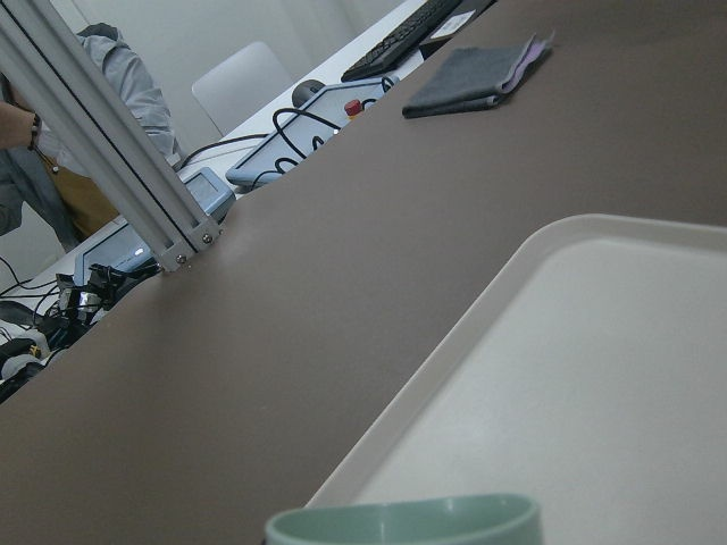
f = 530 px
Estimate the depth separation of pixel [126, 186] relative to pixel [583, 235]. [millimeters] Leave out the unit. 174
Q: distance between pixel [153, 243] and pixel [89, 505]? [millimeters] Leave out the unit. 257
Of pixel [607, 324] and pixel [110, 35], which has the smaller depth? pixel [607, 324]
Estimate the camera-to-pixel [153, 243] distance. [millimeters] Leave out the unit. 515
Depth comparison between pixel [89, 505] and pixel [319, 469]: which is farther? pixel [89, 505]
